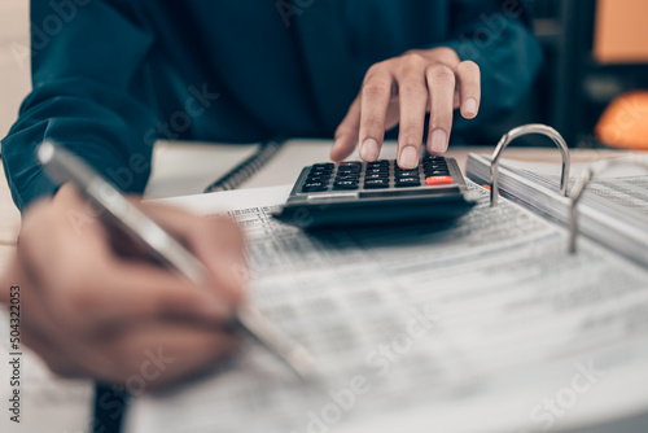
The scene depth at the calculator keypad at (376, 175) is 0.637 meters.
A ruler laid along the calculator keypad at (376, 175) would read about 0.111 meters.
To fit around the metal binder ring at (517, 135), the fingers should spread 0.059 meters.
The calculator at (377, 195) has a depth from the camera of 0.576 meters.
The actual distance between the metal binder ring at (517, 135) and the calculator at (377, 195) is close to 0.120 meters.
